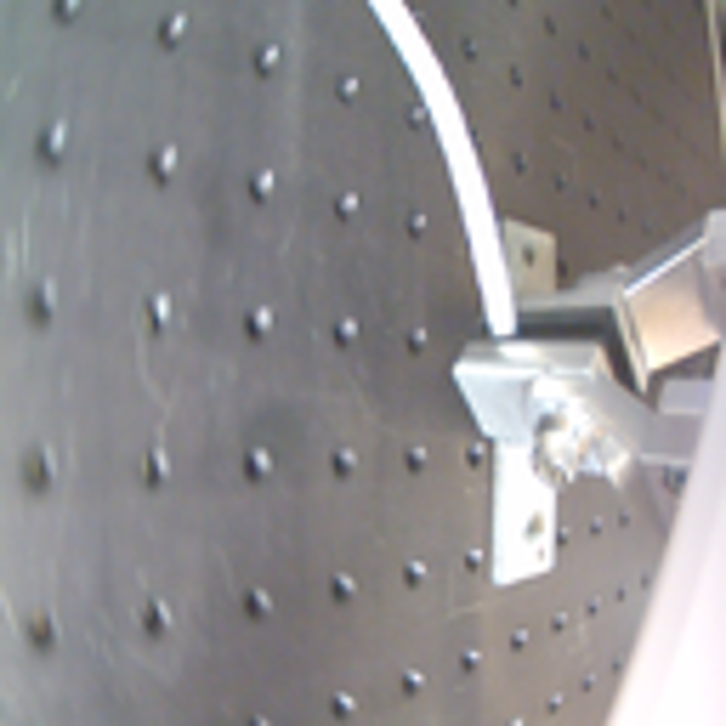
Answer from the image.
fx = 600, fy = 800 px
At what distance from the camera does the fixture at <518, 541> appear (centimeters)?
18.9cm.

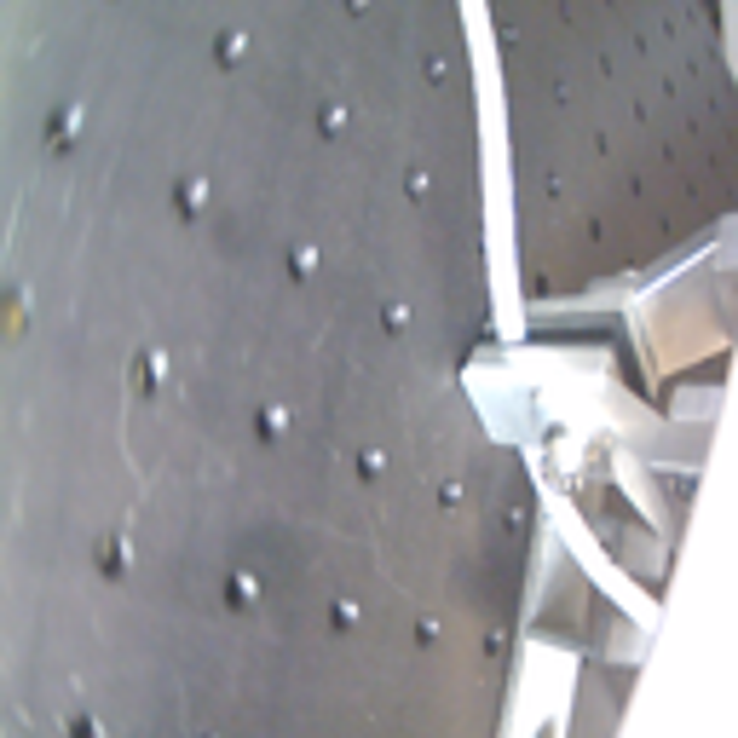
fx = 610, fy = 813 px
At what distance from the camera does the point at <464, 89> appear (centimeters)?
14.9cm.

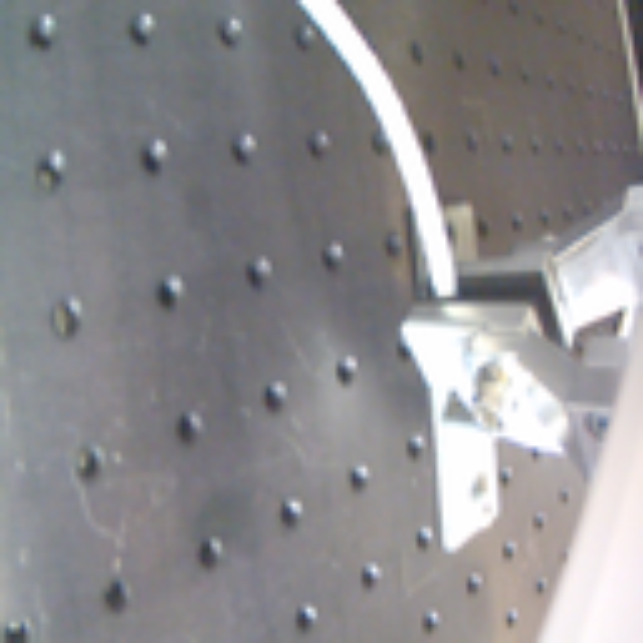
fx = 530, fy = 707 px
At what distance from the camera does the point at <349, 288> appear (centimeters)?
15.4cm.

